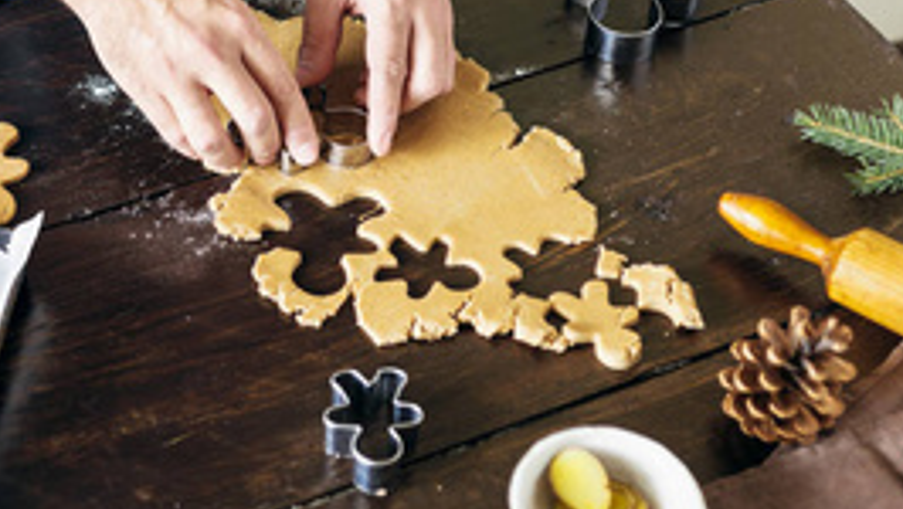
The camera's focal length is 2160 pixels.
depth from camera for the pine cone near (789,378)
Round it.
~1.3m
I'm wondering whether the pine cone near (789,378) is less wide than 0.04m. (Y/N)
N
